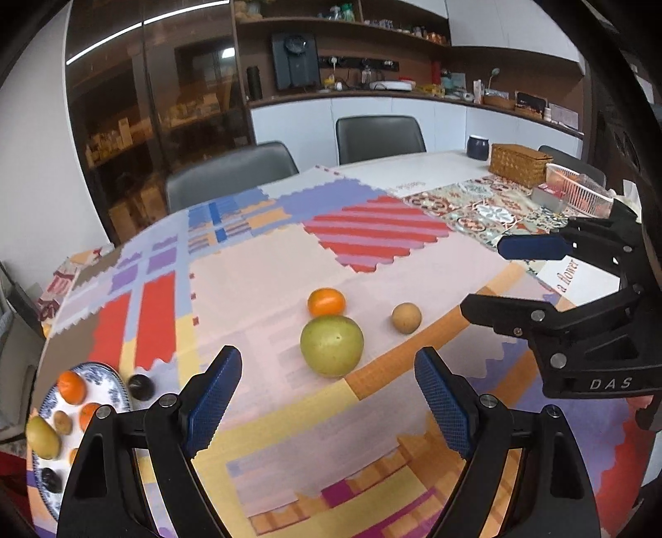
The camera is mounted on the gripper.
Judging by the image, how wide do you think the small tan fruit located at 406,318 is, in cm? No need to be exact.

3 cm

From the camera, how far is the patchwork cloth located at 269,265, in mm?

326 mm

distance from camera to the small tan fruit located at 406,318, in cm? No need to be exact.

21 cm

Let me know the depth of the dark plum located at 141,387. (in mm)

173 mm

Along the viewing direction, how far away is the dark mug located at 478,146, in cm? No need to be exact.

70 cm

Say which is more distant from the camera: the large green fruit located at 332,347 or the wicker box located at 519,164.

the wicker box

